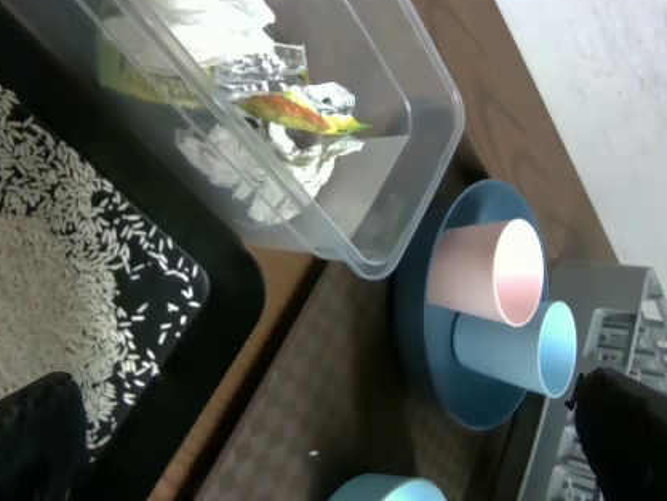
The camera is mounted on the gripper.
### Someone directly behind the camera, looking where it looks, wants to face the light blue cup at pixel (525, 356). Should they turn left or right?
right

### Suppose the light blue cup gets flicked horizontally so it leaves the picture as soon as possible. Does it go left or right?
right

